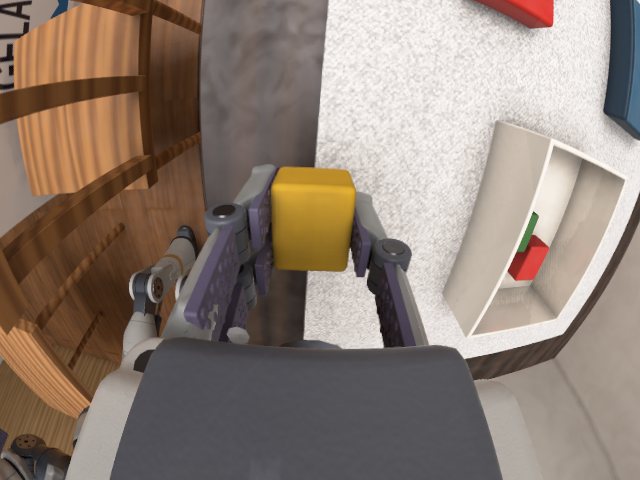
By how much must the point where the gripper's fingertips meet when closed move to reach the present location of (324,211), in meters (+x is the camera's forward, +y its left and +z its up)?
(-0.018, -0.006, 0.003)

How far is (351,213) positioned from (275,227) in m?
0.033

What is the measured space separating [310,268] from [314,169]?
0.156ft

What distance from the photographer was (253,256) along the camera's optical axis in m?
0.116

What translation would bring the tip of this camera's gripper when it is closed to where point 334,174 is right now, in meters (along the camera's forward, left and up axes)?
(-0.008, -0.011, 0.022)

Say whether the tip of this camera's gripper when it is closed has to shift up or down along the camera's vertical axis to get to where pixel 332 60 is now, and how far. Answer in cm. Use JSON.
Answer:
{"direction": "up", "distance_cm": 12.8}

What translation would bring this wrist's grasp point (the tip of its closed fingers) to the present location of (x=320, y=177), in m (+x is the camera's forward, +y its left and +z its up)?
(-0.013, -0.004, 0.019)

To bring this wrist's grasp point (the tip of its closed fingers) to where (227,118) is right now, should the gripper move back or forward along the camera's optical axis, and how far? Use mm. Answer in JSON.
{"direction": "forward", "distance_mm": 70}

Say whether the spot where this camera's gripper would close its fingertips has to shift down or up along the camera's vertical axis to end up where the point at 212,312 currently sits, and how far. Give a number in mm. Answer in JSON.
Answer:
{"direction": "down", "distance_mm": 27}

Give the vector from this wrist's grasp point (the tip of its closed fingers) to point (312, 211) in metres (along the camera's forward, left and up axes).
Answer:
(-0.018, -0.001, 0.003)

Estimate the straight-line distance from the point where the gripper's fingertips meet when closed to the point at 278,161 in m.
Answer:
0.114

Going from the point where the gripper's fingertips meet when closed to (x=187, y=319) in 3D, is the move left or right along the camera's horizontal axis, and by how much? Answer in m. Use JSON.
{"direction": "left", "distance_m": 0.026}

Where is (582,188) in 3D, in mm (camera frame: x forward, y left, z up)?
(227, -327, 64)

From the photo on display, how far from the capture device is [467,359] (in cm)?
42.3

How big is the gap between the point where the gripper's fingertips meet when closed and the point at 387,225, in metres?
0.142

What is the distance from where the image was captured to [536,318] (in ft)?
0.868

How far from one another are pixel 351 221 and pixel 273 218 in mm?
34

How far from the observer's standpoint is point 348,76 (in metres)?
0.185

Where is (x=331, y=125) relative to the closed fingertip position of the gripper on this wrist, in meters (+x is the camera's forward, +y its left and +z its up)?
(0.073, -0.013, 0.082)

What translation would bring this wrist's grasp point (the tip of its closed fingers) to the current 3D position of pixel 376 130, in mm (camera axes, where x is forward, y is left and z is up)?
(77, -50, 81)
